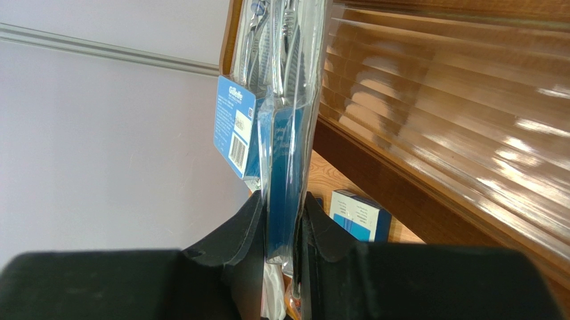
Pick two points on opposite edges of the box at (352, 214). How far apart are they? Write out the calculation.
Physical size ≈ 11.5 cm
Edges: (330, 206), (388, 229)
Size in the image = √((388 - 330)² + (229 - 206)²) = 62 px
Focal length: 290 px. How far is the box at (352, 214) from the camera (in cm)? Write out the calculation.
Distance from the camera = focal length · physical size / size in the image = 290 · 11.5 / 62 = 53.8 cm
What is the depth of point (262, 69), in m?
0.23
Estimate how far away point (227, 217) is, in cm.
98.1
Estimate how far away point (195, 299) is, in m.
0.04
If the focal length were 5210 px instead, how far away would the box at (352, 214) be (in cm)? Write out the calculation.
Distance from the camera = focal length · physical size / size in the image = 5210 · 11.5 / 62 = 966.4 cm
